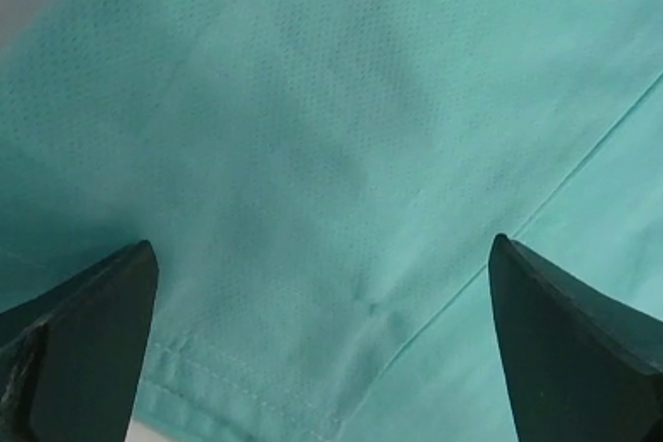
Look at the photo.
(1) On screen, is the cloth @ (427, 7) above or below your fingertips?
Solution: above
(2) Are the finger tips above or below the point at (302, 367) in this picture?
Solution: above
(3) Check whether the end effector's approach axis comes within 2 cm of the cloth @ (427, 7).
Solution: no
